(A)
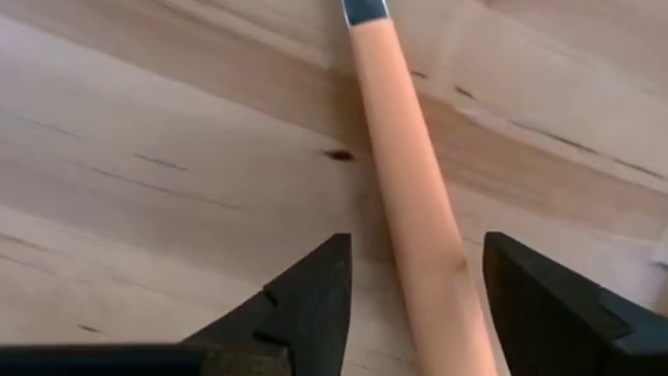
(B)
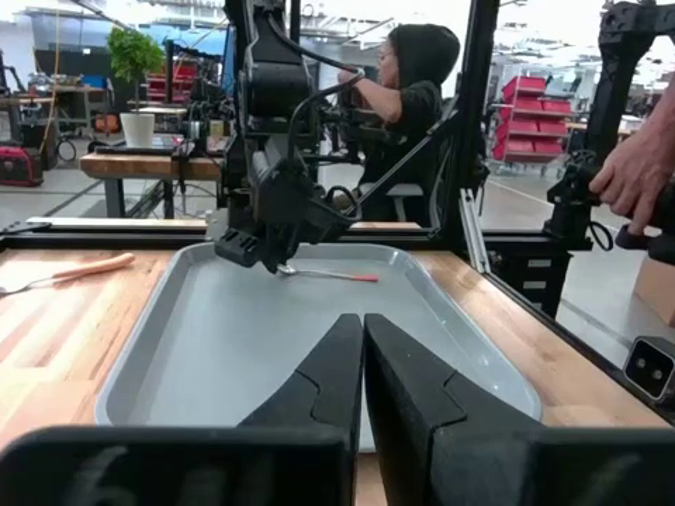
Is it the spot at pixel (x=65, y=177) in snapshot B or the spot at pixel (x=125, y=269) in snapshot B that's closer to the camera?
The spot at pixel (x=125, y=269) in snapshot B is closer.
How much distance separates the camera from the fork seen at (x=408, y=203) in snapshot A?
About 114 mm.
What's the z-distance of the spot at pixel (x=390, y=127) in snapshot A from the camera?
Somewhere near 111 mm.
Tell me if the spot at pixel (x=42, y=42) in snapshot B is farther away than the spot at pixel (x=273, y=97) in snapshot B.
Yes.
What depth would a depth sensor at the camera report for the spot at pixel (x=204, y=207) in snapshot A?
It's about 124 mm away.
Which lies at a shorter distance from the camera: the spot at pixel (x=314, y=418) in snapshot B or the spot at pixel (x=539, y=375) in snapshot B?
The spot at pixel (x=314, y=418) in snapshot B is in front.
